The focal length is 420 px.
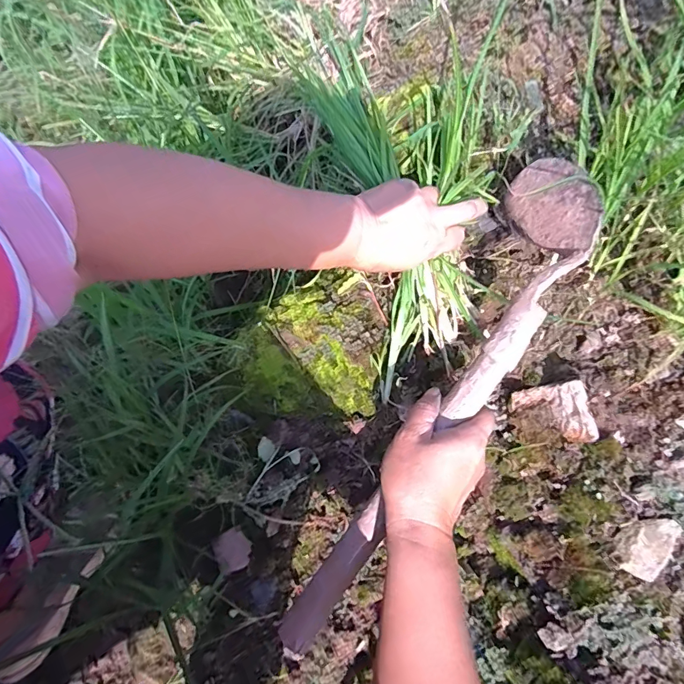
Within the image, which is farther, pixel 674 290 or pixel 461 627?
pixel 674 290

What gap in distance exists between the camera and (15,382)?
1.006 feet

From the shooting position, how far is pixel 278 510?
0.539 metres

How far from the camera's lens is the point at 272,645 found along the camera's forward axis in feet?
1.649

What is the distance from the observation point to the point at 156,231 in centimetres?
26.1

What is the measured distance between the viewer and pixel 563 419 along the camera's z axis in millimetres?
376

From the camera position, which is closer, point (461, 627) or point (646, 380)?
point (461, 627)

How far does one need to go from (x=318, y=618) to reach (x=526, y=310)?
0.963 ft

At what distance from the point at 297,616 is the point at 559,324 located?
13.81 inches

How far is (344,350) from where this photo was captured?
0.439 meters

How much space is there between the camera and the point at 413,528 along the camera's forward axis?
28.8cm

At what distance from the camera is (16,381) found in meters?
0.308

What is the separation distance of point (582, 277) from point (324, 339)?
0.261 metres

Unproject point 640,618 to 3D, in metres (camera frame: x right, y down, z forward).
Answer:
(0.226, 0.209, 0.321)

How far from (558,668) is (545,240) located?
1.126ft

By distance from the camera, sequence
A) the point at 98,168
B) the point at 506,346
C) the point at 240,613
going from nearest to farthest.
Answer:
the point at 98,168
the point at 506,346
the point at 240,613

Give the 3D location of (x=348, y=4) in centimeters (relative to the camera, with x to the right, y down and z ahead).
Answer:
(0.8, -45.0, 56.5)

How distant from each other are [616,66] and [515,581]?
0.533 metres

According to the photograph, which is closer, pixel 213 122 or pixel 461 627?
pixel 461 627

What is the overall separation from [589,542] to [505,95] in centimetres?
44.6

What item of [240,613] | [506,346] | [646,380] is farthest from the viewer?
[240,613]

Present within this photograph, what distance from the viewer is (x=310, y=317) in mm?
468

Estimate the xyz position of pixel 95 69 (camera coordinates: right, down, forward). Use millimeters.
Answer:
(-283, -312, 485)
